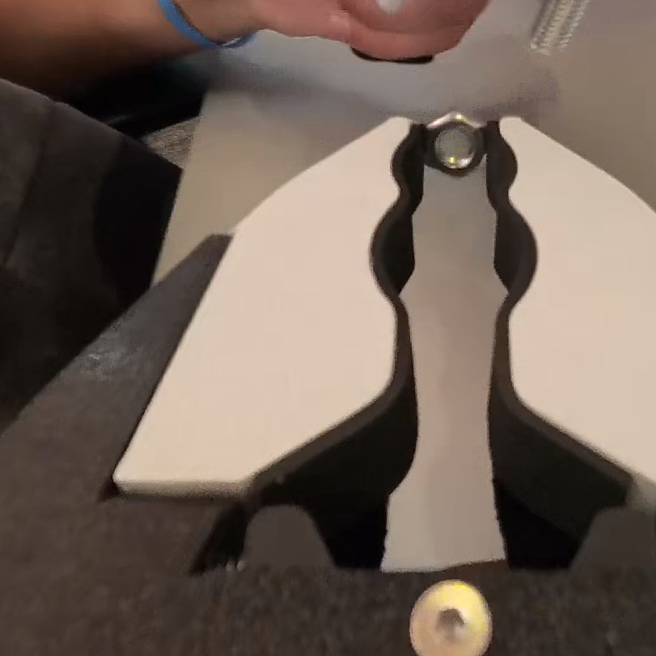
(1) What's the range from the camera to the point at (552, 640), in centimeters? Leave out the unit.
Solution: 5.3
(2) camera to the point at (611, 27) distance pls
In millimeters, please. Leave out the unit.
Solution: 240
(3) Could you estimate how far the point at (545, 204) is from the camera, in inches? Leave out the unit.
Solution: 3.7
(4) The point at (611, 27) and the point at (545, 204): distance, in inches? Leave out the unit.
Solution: 8.0
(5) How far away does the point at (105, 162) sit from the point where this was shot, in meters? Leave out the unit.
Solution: 0.310
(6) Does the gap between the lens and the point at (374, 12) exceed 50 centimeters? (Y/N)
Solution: N
